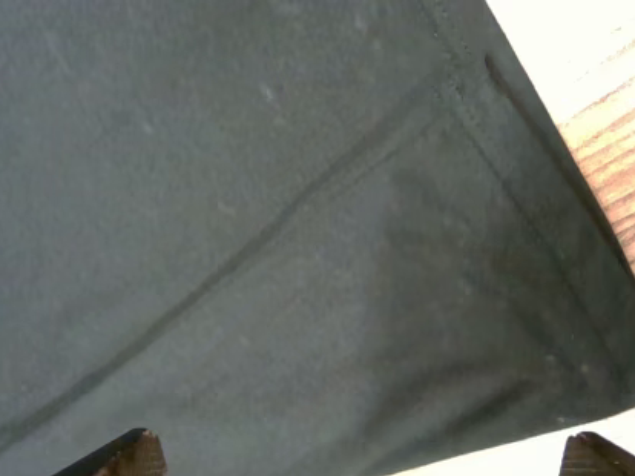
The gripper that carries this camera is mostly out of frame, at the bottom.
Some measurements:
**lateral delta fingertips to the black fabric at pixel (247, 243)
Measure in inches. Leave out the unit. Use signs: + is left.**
1.9

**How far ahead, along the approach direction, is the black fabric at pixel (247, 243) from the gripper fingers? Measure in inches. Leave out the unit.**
5.1

